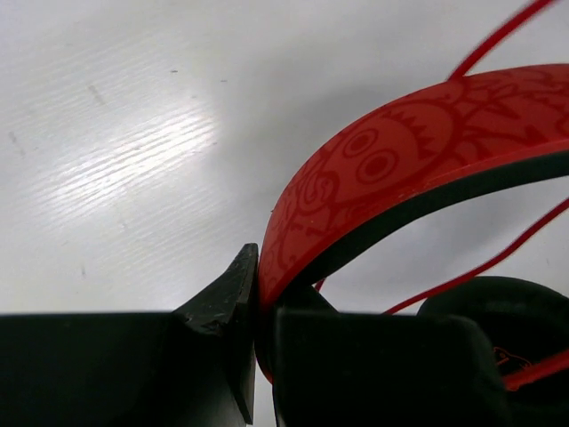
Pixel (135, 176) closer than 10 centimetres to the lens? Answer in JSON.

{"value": false}

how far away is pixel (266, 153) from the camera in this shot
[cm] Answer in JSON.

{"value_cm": 26.4}

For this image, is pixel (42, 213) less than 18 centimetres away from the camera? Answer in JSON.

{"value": false}

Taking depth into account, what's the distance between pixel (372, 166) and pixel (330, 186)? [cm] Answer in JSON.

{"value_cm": 1.2}

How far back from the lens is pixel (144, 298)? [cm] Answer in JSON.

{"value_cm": 28.0}

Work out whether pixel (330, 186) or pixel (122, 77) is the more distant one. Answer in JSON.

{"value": "pixel (122, 77)"}

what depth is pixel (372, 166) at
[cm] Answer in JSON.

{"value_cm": 7.9}

